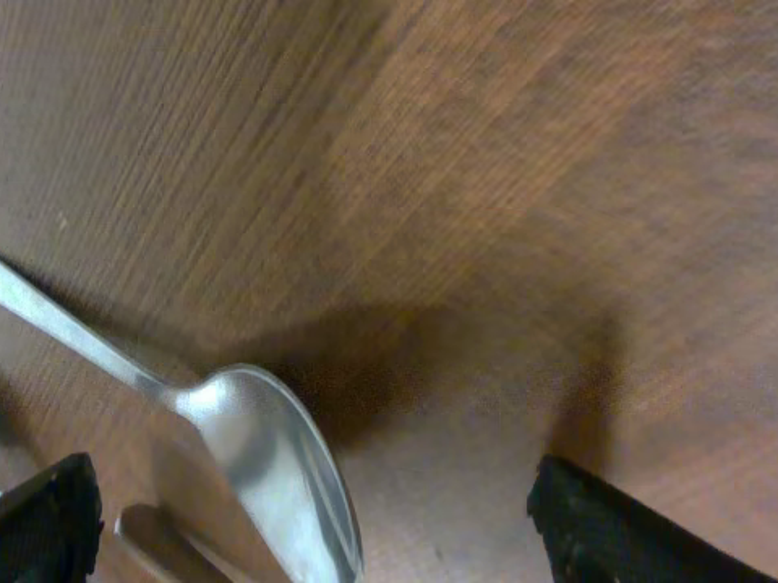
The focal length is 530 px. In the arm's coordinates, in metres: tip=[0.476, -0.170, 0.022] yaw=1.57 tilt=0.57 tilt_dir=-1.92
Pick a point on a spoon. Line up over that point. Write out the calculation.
Spoon: at (242, 407)
Where the gripper would land: (378, 420)
Error right in the image ~ -0.035 m
Error up in the image ~ -0.004 m
Image right, in the arm's axes = (cos(yaw), sin(yaw)) = (cos(1.57), sin(1.57)) = (0.001, 1.000)
Image up, in the arm's axes = (-sin(yaw), cos(yaw)) = (-1.000, 0.001)
Move = error right * image right + error up * image up = -0.035 * (0.001, 1.000) + (-0.004) * (-1.000, 0.001) = (0.004, -0.035) m
Target = tip + move = (0.476, -0.170) + (0.004, -0.035) = (0.480, -0.205) m
Length of the move = sqrt(0.004**2 + (-0.035)**2) = 0.035 m
Lined up before the move (within 0.02 m)? 0.035 >= 0.02, so no
